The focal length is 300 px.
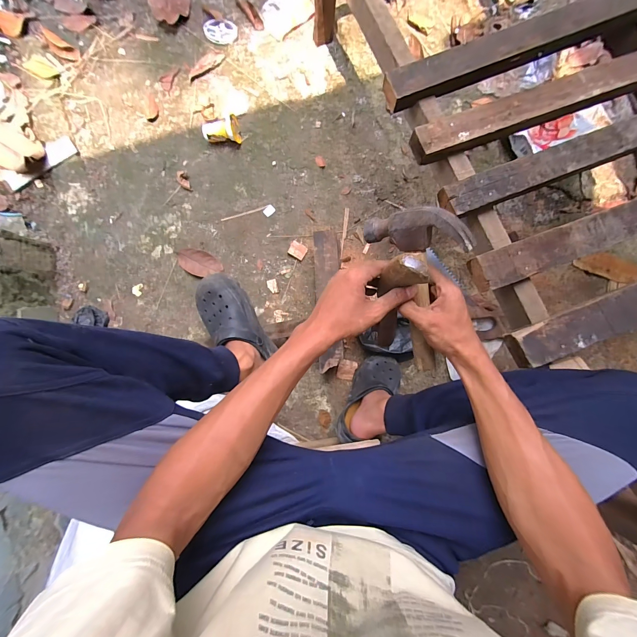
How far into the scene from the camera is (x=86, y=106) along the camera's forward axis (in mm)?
873

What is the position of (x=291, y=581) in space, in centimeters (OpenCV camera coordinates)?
(-2.4, 22.9, 25.8)

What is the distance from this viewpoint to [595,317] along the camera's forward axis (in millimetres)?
499

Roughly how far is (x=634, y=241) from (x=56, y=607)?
4.385 feet

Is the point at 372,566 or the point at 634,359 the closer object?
the point at 372,566

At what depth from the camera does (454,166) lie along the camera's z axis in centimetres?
56.5

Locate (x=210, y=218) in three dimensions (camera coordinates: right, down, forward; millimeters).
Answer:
(-313, -291, 860)

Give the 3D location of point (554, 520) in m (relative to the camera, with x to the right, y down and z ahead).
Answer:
(0.242, 0.207, 0.303)

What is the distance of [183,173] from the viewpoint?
858mm

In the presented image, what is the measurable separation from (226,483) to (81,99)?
116.5cm

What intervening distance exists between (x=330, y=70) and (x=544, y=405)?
1046 mm

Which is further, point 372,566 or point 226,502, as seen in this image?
point 226,502

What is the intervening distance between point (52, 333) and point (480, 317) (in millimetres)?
889

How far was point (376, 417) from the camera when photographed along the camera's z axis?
0.637m

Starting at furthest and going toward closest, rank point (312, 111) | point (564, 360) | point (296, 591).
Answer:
point (312, 111)
point (564, 360)
point (296, 591)

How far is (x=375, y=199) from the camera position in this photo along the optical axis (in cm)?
86.4

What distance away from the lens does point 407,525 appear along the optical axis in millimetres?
380

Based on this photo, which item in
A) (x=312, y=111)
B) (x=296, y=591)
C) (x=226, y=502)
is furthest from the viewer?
(x=312, y=111)

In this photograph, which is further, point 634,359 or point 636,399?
point 634,359

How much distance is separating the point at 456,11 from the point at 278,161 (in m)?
0.721

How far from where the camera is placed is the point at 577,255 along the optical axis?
514mm

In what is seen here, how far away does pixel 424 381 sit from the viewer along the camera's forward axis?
2.671ft

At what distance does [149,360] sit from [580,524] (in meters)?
0.522
